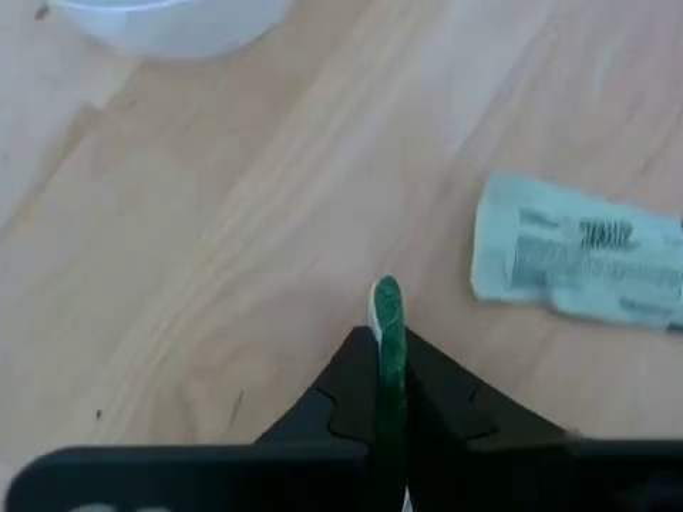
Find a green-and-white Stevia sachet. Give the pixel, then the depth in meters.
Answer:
(389, 354), 0.092 meters

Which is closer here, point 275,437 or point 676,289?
point 275,437

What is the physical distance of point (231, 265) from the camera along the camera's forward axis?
4.96 inches

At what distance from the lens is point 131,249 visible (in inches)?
5.01

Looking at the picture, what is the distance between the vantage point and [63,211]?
0.13 meters

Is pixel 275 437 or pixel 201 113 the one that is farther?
pixel 201 113

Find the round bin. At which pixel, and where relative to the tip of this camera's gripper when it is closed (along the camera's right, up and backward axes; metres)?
[167,22], offset (-0.058, 0.086, -0.020)

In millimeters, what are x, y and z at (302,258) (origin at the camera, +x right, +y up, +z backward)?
(-11, -1, -126)

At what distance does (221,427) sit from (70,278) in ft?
0.19

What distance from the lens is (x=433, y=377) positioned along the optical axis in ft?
0.26

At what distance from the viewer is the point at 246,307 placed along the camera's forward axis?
0.12 m

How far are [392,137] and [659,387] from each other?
0.315 feet

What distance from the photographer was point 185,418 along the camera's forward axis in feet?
0.39

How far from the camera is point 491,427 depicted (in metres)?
0.06

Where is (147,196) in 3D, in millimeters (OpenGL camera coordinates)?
(-55, 17, -130)

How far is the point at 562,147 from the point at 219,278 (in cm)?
10.1

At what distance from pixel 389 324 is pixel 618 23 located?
0.368 feet

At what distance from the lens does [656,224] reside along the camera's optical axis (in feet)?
0.41

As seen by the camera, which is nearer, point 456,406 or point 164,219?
point 456,406
